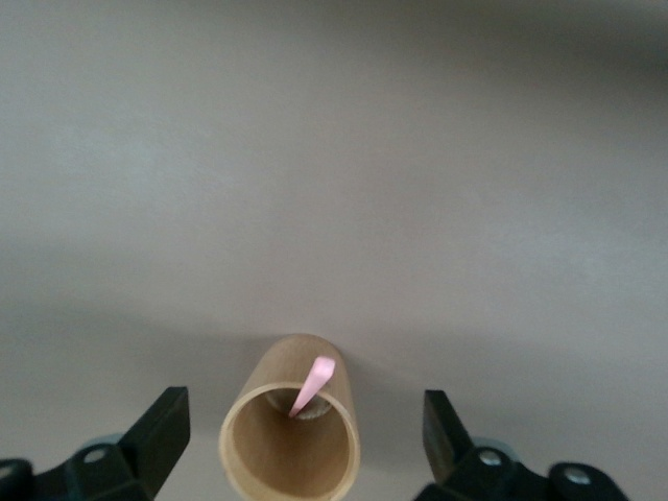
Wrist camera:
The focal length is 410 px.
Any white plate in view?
No

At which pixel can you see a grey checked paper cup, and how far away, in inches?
No grey checked paper cup visible

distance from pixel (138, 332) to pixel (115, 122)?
7.3 inches

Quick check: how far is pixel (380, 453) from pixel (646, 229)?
12.3 inches

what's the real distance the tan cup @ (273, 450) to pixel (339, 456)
2.0 inches

